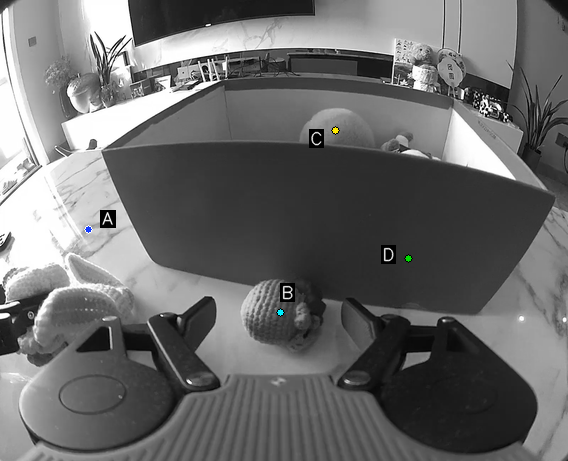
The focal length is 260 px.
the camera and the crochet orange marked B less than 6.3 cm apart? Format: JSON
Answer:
{"value": false}
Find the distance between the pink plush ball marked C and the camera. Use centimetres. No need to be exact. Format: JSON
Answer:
{"value_cm": 25}
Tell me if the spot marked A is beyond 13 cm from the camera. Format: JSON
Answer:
{"value": true}
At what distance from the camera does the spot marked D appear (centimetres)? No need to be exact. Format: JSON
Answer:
{"value_cm": 15}
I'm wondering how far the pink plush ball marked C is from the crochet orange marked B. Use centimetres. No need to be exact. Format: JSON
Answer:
{"value_cm": 19}
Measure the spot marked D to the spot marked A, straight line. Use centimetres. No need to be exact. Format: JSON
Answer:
{"value_cm": 35}
